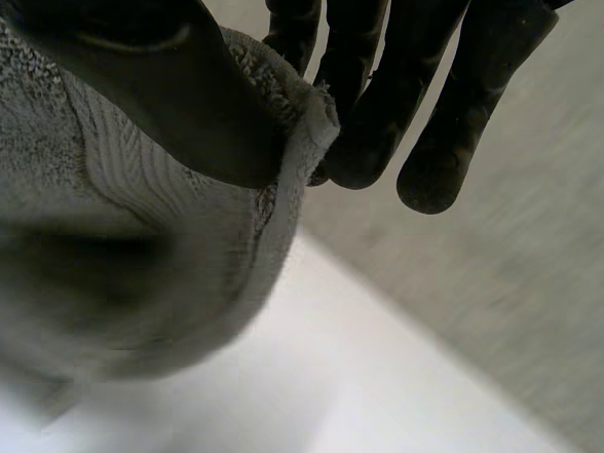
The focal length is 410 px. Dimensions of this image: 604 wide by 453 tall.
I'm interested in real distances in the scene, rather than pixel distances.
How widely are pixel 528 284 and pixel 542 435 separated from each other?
0.707ft

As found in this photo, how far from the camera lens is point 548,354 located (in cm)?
57.0

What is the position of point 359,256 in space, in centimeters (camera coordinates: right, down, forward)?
(9.2, 4.8, 66.0)

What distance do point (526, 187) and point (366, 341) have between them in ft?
1.008

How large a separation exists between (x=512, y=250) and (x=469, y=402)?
0.705ft

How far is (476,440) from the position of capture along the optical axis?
1.541 feet

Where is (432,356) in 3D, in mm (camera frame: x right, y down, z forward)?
(185, 185, 577)

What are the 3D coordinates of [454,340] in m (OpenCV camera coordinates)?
(0.231, 0.172, 0.616)

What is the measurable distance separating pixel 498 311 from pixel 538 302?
54mm

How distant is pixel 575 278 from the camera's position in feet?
1.791

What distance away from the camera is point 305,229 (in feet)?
2.263

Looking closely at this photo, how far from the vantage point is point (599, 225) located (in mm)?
529

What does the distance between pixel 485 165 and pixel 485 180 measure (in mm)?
20

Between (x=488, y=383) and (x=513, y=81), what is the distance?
43.5cm

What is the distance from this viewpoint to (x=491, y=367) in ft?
1.969

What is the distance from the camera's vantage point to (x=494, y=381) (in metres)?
0.599

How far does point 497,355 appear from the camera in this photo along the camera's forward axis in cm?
59.5

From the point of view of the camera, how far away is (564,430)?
22.58 inches
